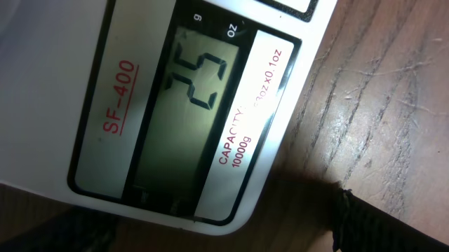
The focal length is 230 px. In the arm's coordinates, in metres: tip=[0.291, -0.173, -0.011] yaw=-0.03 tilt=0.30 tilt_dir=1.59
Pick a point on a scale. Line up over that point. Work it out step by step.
Scale: pixel (151, 86)
Where the gripper would land: (223, 206)
Gap right in the picture ≈ -0.021 m
Gap up in the picture ≈ 0.049 m
Picture right, in the arm's axes = (cos(yaw), sin(yaw)) = (cos(-0.03), sin(-0.03)) = (1.000, -0.030)
Picture up, in the arm's axes = (-sin(yaw), cos(yaw)) = (0.030, 1.000)
Move = gap right × picture right + gap up × picture up = -0.021 × (1.000, -0.030) + 0.049 × (0.030, 1.000) = (-0.020, 0.050) m
Target = tip + move = (0.291, -0.173) + (-0.020, 0.050) = (0.271, -0.123) m
Distance to move = √((-0.020)² + 0.050²) = 0.054 m
Already lined up (within 0.02 m)? 0.054 ≥ 0.02, so no
